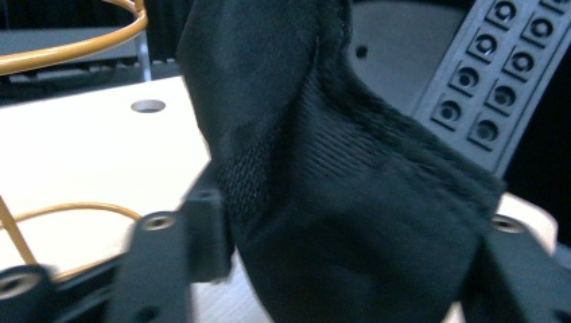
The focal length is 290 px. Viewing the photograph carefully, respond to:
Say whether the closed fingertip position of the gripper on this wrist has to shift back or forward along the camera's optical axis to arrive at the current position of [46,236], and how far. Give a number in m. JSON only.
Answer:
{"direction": "forward", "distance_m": 0.126}

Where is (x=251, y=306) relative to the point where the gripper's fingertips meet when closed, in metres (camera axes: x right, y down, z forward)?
(-0.035, 0.100, 0.104)

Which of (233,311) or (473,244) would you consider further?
(233,311)

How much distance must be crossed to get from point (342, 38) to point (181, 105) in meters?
0.436

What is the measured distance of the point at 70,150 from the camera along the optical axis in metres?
0.336

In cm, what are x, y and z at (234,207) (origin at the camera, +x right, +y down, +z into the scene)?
(-1.4, 1.3, 8.3)

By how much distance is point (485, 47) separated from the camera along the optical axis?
9.6cm

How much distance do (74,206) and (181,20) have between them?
2.222 m

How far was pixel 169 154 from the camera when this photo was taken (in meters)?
0.356

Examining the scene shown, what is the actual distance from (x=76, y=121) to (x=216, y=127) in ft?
1.317

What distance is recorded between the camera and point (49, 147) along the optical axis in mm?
336

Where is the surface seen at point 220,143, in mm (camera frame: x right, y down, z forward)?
(-18, -5, 82)

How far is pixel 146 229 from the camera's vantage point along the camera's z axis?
7.4cm

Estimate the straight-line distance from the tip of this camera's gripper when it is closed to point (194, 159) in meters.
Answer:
0.270

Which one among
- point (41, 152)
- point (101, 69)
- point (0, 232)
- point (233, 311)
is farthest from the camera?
point (101, 69)

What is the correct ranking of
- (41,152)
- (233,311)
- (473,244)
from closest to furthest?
(473,244)
(233,311)
(41,152)

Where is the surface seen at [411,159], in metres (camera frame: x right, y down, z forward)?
(0.030, -0.001, 0.069)

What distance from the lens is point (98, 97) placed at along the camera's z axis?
44.9 cm

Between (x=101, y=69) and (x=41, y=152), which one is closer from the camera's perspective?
(x=41, y=152)

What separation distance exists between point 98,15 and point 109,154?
1.736 metres

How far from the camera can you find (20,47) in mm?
1301

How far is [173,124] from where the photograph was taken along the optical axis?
41.3cm

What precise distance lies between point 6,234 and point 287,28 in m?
0.295

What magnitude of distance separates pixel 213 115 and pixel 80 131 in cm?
37.8

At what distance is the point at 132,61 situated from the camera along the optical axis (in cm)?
186.7

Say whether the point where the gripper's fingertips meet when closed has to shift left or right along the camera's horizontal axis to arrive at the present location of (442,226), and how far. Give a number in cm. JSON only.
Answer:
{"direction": "right", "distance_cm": 2.7}

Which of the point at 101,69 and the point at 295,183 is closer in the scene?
the point at 295,183
